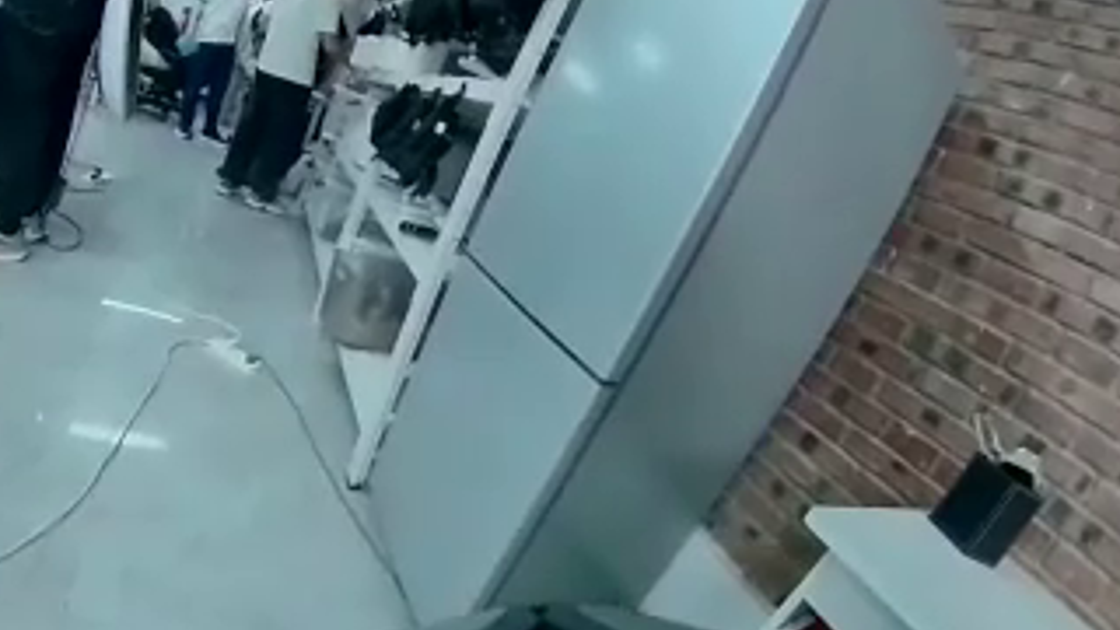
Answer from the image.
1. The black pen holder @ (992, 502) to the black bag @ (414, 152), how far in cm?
That's roughly 134.8 centimeters.
